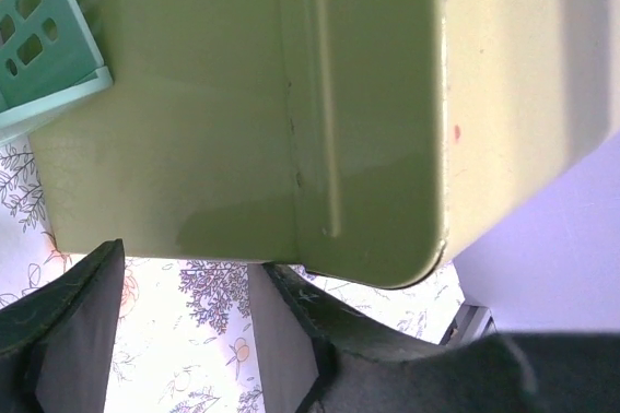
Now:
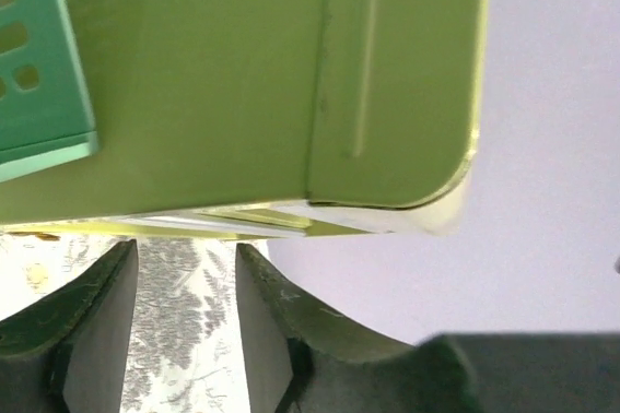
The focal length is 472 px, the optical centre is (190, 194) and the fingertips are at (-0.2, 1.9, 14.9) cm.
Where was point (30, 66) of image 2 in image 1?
[49, 19]
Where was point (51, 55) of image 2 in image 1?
[58, 5]
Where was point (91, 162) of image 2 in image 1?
[112, 100]
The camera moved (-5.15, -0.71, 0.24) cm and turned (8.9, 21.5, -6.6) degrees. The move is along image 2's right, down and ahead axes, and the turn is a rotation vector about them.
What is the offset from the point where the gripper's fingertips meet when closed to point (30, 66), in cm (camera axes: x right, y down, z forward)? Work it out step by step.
Match in image 1: (49, 19)
Lens distortion: small
Without the rotation = (49, 19) rotated by (-8.9, -21.5, 6.6) degrees = (-143, 45)
Shift in x = -143 − 30 = -173 px
Pixels from centre = -143 − 190 = -333 px
Depth = (focal length × move right − pixels from centre × move ahead) / shift = (472 × (-5.15) − (-333) × 0.24) / (-173) = (-2430.8 − (-79.92)) / (-173) = -2350.88 / (-173) = 13.6 cm
Right of the camera = (x − centre x) × depth / focal length = (30 − 190) × 13.6 / 472 = -4.6 cm
Down from the camera = (y − centre y) × depth / focal length = (66 − 194) × 13.6 / 472 = -3.7 cm
Offset = (right, down, depth) − fingertips = (-4.6, -3.7, 13.6) − (-0.2, 1.9, 14.9) = (-4.4, -5.6, -1.3) cm
Would the fingertips close on that exact spot? no
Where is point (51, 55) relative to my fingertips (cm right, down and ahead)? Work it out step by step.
Match in image 1: (58, 5)
Lens distortion: small
Without the rotation = (58, 5) rotated by (-8.9, -21.5, 6.6) degrees = (-128, 33)
Shift in x = -128 − 51 = -179 px
Pixels from centre = -128 − 190 = -318 px
Depth = (focal length × move right − pixels from centre × move ahead) / shift = (472 × (-5.15) − (-318) × 0.24) / (-179) = (-2430.8 − (-76.32)) / (-179) = -2354.48 / (-179) = 13.2 cm
Right of the camera = (x − centre x) × depth / focal length = (51 − 190) × 13.2 / 472 = -3.9 cm
Down from the camera = (y − centre y) × depth / focal length = (55 − 194) × 13.2 / 472 = -3.9 cm
Offset = (right, down, depth) − fingertips = (-3.9, -3.9, 13.2) − (-0.2, 1.9, 14.9) = (-3.7, -5.8, -1.7) cm
Would the fingertips close on that exact spot? no
